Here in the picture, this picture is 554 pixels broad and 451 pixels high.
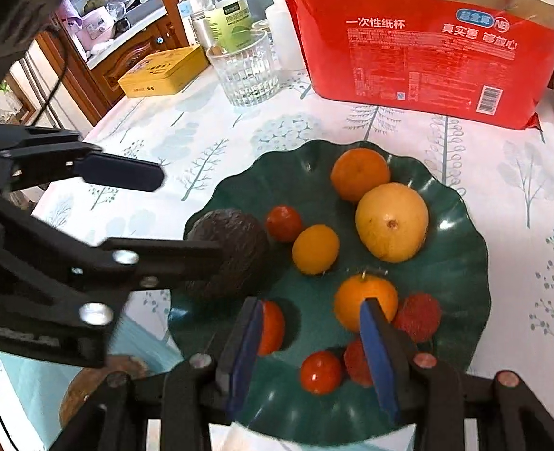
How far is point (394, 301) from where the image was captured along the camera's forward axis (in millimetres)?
162

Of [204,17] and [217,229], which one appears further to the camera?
[204,17]

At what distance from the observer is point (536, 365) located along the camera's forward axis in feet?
0.429

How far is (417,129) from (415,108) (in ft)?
0.107

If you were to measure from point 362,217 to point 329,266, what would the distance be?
0.135 ft

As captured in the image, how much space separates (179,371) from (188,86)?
50.3 centimetres

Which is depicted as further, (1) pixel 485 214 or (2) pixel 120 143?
(2) pixel 120 143

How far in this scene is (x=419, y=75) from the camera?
0.245 metres

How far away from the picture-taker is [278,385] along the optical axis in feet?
0.589

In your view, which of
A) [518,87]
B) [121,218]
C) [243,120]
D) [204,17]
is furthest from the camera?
[204,17]

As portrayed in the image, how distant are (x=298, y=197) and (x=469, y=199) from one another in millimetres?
156

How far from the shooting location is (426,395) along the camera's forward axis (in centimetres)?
6.1

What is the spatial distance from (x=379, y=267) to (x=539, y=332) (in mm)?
146

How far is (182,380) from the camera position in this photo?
0.071 m

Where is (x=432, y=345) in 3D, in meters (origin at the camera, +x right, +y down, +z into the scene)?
(0.099, 0.078, 0.158)

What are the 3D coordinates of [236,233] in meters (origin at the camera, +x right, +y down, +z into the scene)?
(-0.027, 0.005, 0.192)

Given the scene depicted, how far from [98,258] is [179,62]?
47.8 centimetres

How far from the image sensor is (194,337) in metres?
0.201

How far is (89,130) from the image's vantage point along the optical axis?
4.044 feet

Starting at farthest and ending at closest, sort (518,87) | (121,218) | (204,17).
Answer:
1. (204,17)
2. (121,218)
3. (518,87)

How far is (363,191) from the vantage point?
0.699ft

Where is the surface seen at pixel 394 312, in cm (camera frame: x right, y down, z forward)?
(7.1, 5.4, 16.2)

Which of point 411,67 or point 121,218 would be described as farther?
point 121,218
